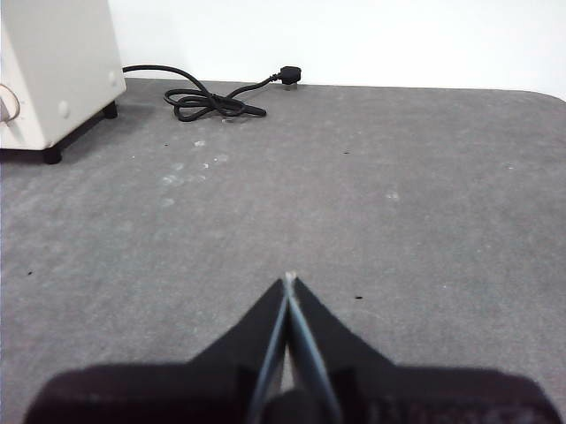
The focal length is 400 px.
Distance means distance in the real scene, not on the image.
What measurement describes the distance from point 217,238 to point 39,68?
0.828 feet

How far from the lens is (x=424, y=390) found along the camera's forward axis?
0.053m

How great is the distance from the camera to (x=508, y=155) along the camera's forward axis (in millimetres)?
493

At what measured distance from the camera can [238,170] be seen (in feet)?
1.473

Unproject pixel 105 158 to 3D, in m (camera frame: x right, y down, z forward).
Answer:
(-0.213, -0.061, 0.463)

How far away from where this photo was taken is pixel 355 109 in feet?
2.045

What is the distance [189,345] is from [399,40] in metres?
0.617

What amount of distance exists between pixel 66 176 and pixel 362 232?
31.5 cm

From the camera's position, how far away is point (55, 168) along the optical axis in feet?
1.446

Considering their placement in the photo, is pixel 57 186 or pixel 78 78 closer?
pixel 57 186

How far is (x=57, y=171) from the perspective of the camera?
433 mm

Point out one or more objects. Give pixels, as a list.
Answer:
- cord (213, 98)

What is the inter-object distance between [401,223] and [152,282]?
0.221m

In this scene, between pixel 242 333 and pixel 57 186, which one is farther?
pixel 57 186

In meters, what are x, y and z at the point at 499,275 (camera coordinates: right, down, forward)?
(0.163, 0.050, 0.312)

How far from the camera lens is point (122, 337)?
0.257 metres

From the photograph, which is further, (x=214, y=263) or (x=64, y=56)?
(x=64, y=56)

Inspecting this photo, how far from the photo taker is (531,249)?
340 millimetres
